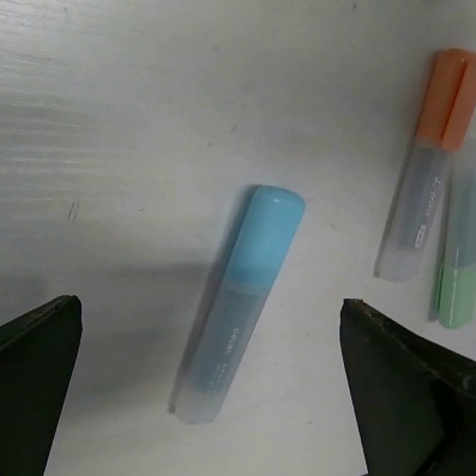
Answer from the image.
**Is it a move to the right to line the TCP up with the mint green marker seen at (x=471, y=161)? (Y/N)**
Y

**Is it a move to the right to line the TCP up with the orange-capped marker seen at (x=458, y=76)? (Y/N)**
Y

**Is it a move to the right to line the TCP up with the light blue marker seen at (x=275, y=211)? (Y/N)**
Y

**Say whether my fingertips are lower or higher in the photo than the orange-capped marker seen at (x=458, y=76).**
lower

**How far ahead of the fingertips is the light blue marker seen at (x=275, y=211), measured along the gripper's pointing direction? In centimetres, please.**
5.4

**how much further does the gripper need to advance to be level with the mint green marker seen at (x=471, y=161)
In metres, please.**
0.119

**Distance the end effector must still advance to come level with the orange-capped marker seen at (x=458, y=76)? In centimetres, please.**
11.9

